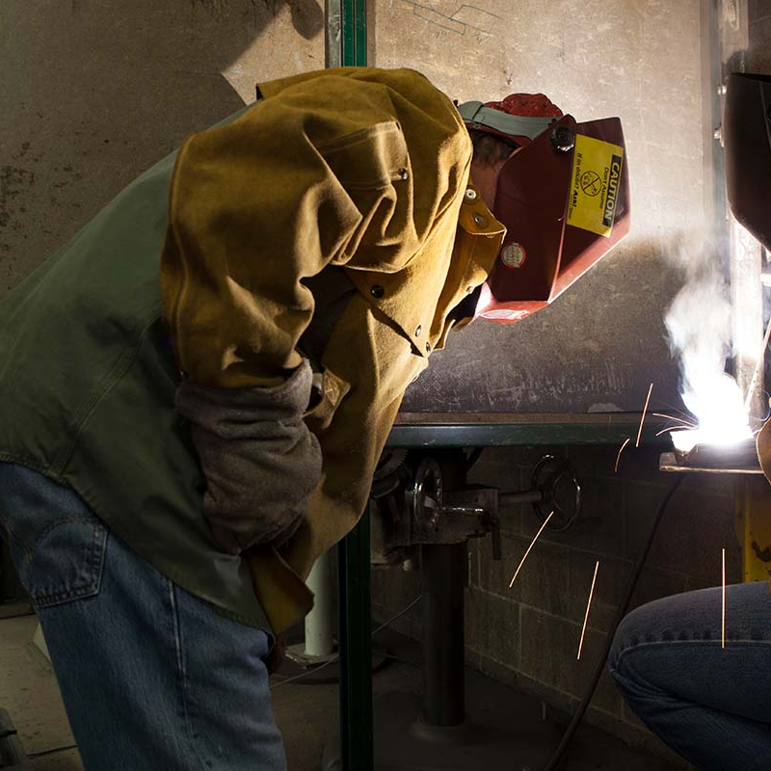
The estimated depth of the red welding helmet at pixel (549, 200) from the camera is 5 ft.
